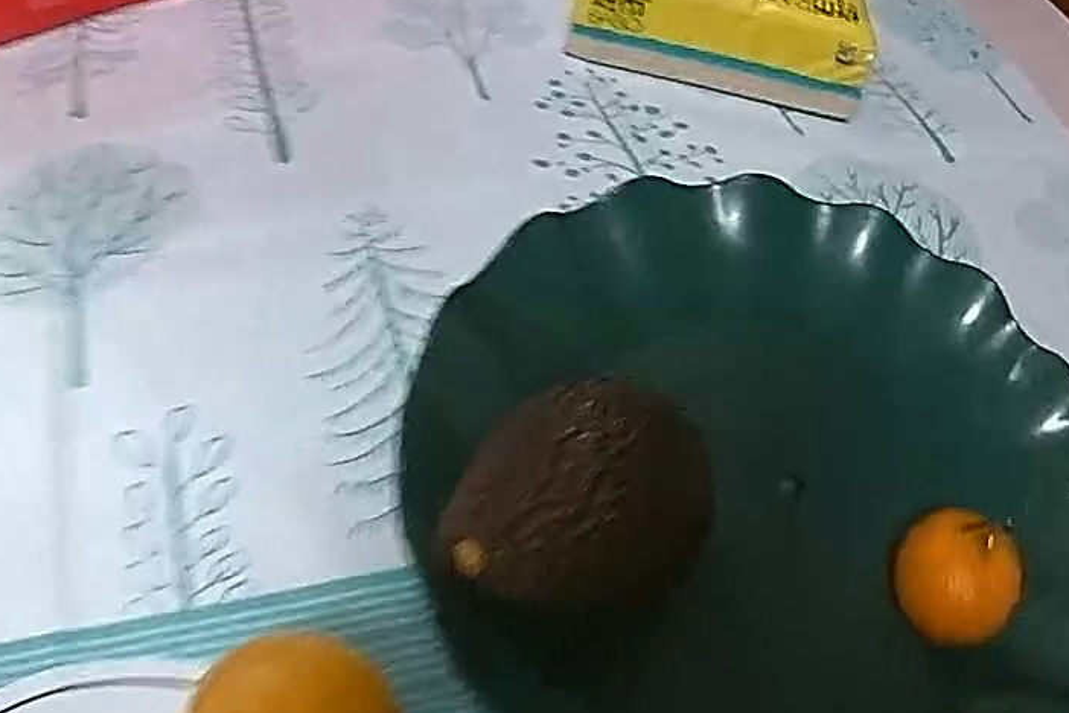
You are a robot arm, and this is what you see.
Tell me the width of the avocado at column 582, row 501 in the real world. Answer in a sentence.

I'd estimate 6.0 centimeters.

